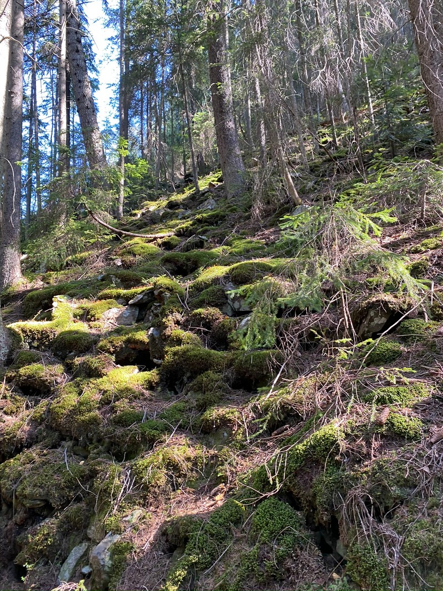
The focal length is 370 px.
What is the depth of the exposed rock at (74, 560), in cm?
321.5
